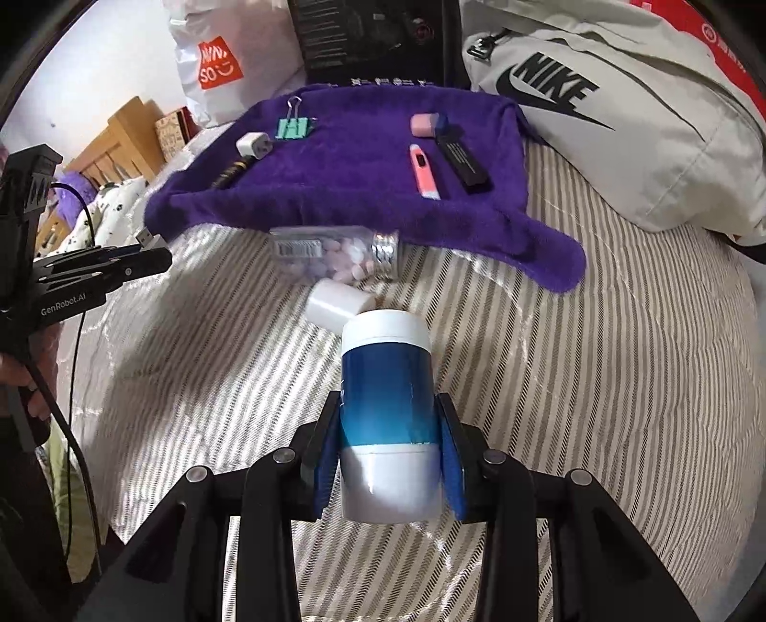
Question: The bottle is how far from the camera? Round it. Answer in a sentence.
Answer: Its depth is about 9cm.

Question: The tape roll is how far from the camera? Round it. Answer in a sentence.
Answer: Its depth is about 15cm.

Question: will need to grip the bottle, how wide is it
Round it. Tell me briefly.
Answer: Maybe 3cm.

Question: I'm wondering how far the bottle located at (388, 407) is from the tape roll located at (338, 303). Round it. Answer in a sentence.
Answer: The distance is about 8cm.

